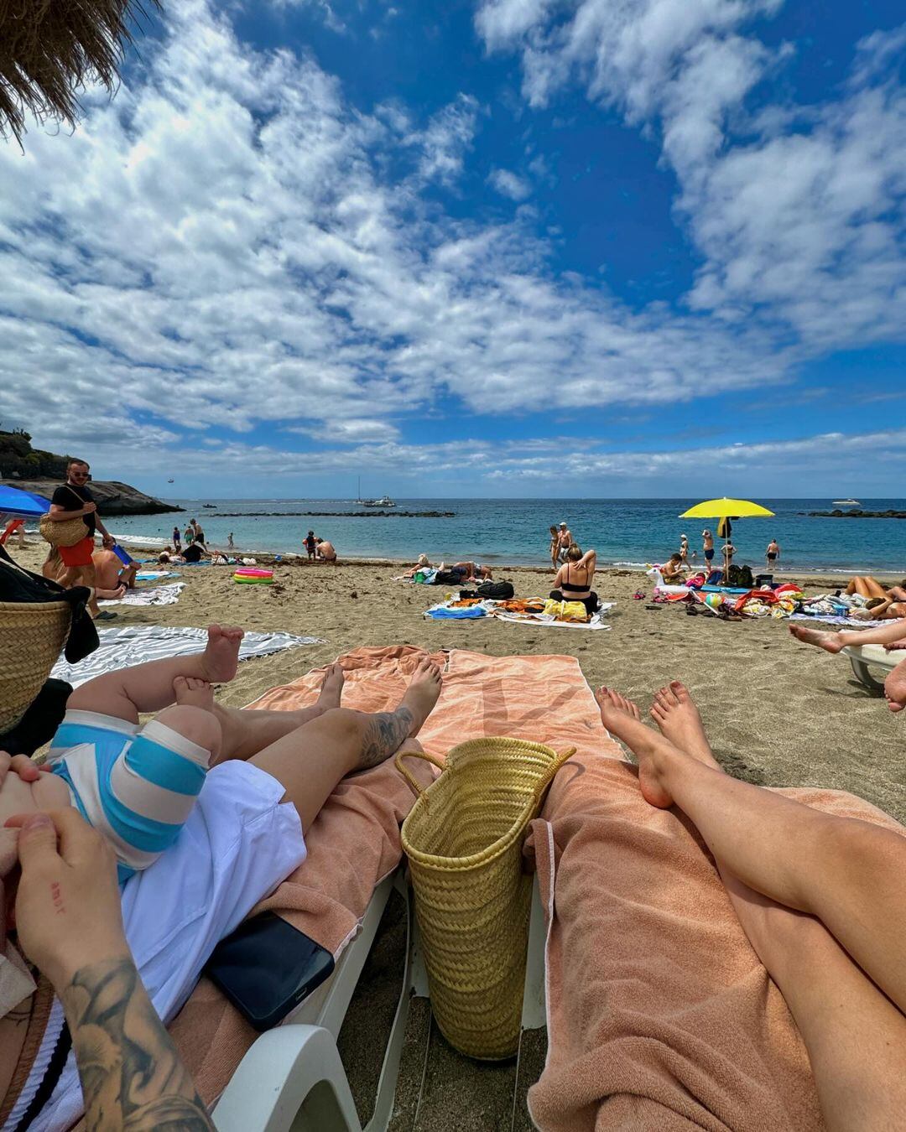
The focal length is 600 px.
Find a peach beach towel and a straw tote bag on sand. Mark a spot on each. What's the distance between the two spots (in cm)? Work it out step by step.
Peach beach towel: pixel (381, 805), depth ≈ 93.5 cm
Straw tote bag on sand: pixel (477, 885), depth ≈ 77.4 cm
Gap across the image ≈ 14.8 cm
Depth gap = 93.5 - 77.4 = 16.1 cm
Distance = √(gap across the image² + depth gap²) = √(14.8² + 16.1²) = 21.9 cm
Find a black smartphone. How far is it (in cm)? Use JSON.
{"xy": [268, 968], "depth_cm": 64.7}
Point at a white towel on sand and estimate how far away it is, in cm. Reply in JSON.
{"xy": [162, 647], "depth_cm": 237.4}
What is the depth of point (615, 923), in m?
0.707
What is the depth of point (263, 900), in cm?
71.1
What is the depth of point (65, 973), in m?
0.470
